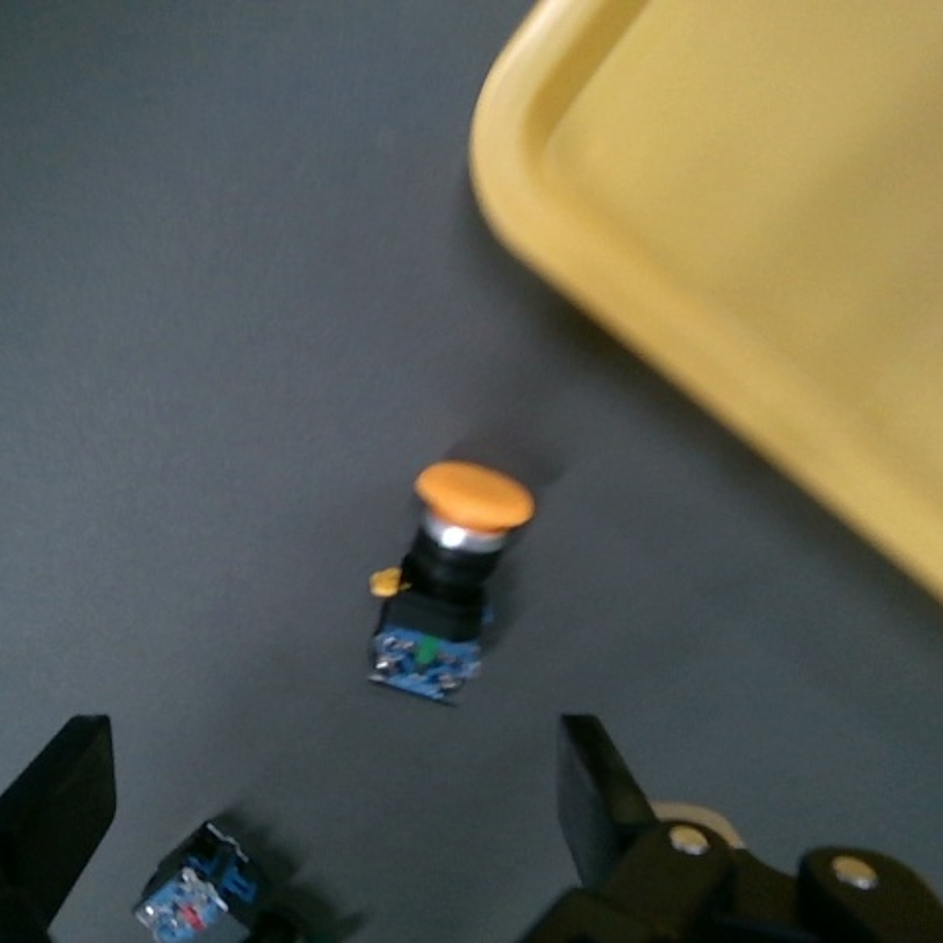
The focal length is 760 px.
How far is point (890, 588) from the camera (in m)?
0.27
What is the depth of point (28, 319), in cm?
26.9
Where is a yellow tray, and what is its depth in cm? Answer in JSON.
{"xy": [751, 181], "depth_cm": 23.5}
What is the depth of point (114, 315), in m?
0.27
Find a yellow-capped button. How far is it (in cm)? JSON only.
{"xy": [468, 496], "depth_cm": 24.8}
